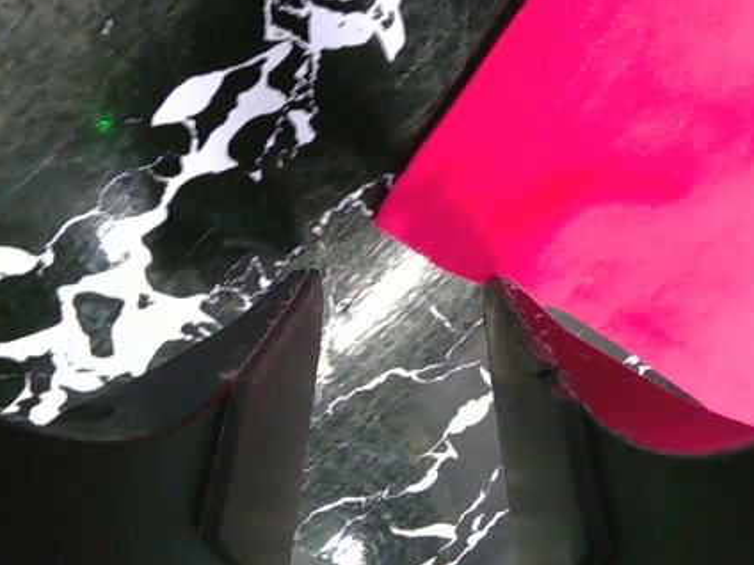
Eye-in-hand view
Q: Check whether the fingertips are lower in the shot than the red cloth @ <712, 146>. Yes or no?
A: yes
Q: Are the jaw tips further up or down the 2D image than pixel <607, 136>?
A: down
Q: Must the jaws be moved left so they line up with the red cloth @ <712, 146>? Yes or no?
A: no
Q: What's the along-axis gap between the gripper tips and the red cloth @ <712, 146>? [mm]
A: 42 mm
